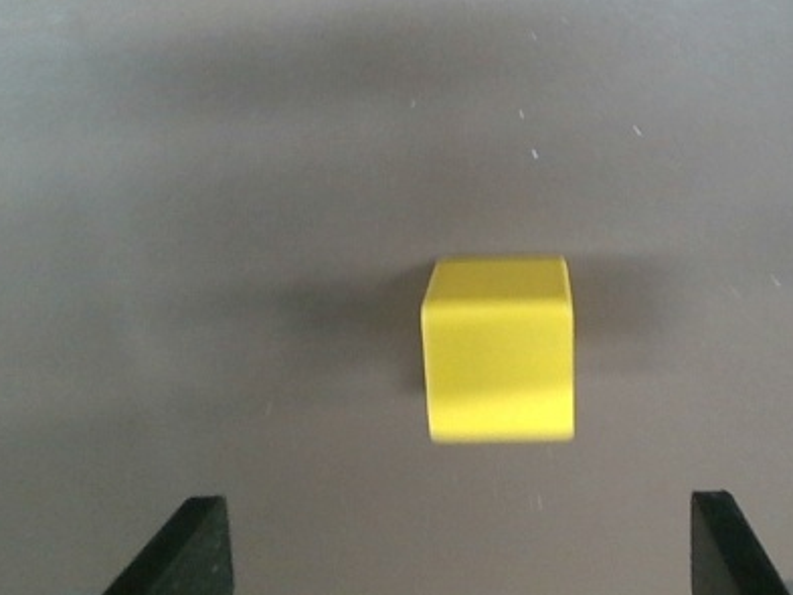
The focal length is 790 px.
**Question:** In the real world, how wide is the yellow block? No need to be exact.
**Answer:** about 0.05m

